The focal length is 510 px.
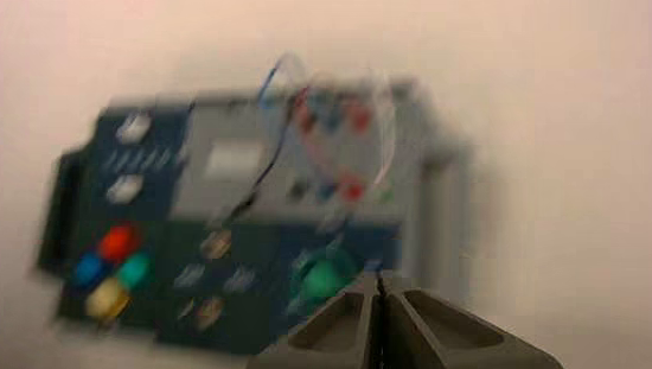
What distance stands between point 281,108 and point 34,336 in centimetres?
38.9

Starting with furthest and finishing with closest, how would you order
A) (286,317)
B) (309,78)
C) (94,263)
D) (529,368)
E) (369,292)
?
1. (309,78)
2. (94,263)
3. (286,317)
4. (369,292)
5. (529,368)

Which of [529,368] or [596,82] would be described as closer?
[529,368]

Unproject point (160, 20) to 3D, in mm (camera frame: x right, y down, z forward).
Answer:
(-200, -199, 629)

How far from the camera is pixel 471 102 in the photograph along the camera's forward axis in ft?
1.503

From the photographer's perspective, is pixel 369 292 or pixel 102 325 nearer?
pixel 369 292

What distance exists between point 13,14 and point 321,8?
1.570 feet

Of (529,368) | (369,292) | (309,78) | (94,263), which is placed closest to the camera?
(529,368)

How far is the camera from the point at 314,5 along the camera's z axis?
55.3 cm

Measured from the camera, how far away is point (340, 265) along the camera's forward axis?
36.0 cm

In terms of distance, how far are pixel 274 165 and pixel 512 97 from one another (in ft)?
0.721

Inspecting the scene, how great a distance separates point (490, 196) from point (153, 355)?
0.358 m

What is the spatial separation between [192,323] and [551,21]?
0.407 meters

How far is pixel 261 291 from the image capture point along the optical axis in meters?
0.384

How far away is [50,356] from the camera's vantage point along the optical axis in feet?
1.787

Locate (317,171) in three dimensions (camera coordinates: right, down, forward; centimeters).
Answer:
(-0.6, -1.0, 39.7)

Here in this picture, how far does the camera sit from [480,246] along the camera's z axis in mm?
418

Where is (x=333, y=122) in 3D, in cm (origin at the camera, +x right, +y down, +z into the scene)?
(0.7, -4.9, 40.4)

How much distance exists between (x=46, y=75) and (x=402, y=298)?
0.699m

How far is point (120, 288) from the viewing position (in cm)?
42.7

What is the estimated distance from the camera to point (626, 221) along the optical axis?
1.259 ft

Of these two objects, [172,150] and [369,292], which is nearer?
[369,292]

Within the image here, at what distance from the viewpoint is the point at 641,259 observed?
1.221ft
